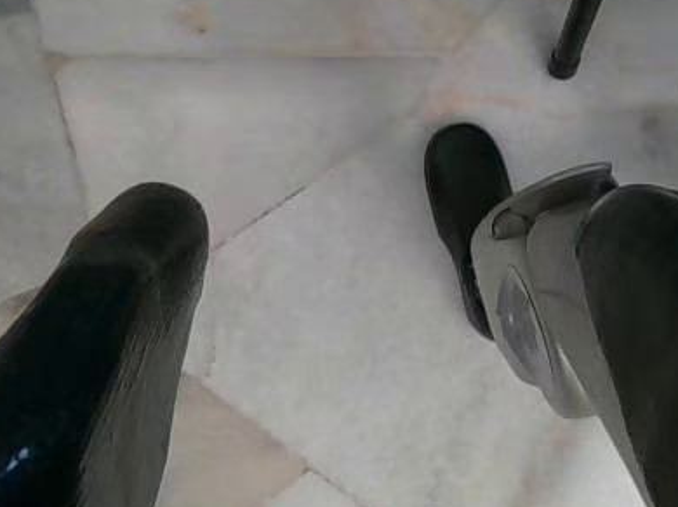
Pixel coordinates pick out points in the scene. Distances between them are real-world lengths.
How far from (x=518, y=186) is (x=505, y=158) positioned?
1.09 inches

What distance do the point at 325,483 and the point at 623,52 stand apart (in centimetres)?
46.4

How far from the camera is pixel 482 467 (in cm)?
65.2

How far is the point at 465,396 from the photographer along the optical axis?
0.641m

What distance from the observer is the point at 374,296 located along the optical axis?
629 millimetres

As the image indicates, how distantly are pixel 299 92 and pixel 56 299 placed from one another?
550 mm

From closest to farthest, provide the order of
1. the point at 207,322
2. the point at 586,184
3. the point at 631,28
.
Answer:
the point at 586,184, the point at 631,28, the point at 207,322

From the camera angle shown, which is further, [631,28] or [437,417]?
[437,417]

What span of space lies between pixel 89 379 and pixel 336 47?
0.560m

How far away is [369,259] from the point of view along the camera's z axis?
2.046 feet

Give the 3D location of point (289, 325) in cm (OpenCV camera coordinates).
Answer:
(-4.3, 6.4, 63.8)

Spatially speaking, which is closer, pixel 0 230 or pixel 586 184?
pixel 586 184

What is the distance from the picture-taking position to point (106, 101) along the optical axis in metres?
0.606

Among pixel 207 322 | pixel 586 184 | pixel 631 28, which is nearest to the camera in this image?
pixel 586 184

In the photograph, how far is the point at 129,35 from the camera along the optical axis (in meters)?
0.593

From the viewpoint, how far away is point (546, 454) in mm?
645

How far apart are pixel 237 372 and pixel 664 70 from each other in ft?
1.497

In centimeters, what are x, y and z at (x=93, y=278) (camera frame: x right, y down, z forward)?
(-2.4, 0.2, 7.0)

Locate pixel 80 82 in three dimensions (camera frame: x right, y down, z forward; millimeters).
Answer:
(-224, -149, 603)

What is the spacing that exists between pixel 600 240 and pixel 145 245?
6.3 cm

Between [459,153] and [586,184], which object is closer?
[586,184]

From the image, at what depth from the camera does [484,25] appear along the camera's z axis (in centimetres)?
58.0

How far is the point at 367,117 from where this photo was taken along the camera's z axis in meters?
0.600
